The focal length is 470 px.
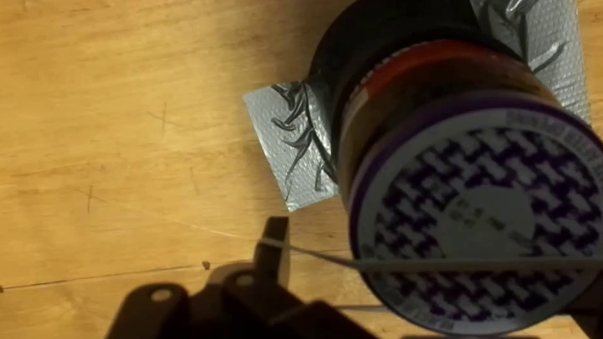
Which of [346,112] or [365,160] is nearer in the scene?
[365,160]

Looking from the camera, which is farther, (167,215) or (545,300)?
(167,215)

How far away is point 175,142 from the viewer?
0.854 feet

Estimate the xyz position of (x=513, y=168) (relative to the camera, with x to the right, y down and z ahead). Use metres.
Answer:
(0.049, 0.000, 0.106)

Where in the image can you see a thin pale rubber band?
[485, 264]

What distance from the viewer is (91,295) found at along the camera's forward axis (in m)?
0.308

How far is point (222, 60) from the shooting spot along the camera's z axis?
24.0 centimetres

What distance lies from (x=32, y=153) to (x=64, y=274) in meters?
0.082

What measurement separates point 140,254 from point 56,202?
56 millimetres

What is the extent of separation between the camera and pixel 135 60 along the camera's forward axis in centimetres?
24.3

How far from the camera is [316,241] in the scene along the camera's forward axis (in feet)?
0.916

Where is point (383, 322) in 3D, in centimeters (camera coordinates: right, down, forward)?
(5.3, 9.8, 29.9)

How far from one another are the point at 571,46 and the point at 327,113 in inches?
4.86

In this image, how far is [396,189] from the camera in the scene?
111 mm

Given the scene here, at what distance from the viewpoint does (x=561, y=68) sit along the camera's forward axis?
0.743ft

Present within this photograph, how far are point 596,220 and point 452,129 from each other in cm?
4.4

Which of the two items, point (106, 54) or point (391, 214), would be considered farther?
point (106, 54)

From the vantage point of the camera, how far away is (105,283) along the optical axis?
0.994 ft
